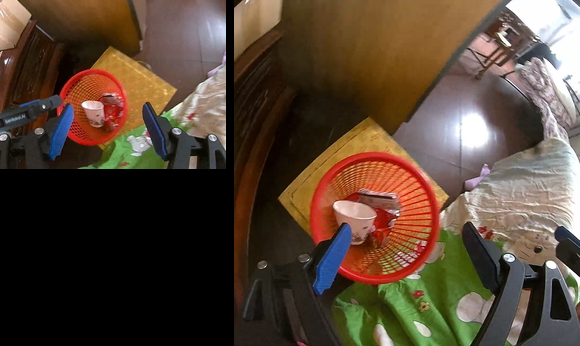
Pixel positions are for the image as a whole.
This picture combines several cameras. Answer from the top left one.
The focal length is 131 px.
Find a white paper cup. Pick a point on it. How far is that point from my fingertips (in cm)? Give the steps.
Where the fingertips would meet: at (109, 107), depth ≈ 12.9 cm
White paper cup: at (93, 112), depth ≈ 40.6 cm
Ahead = object depth − fingertip depth = 40.6 − 12.9 = 27.7 cm
Right of the fingertips ≈ -4.7 cm
Down from the fingertips ≈ 9.4 cm
Straight-line distance = √(ahead² + right² + down²) = √(27.7² + (-4.7)² + 9.4²) = 29.6 cm
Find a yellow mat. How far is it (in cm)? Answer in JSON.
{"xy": [142, 82], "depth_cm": 48.9}
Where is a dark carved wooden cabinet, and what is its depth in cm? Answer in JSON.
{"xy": [33, 63], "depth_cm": 51.1}
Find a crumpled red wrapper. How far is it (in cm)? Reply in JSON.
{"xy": [114, 109], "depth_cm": 44.5}
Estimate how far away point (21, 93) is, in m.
0.456
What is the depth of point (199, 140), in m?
0.061
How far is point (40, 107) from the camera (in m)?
0.154
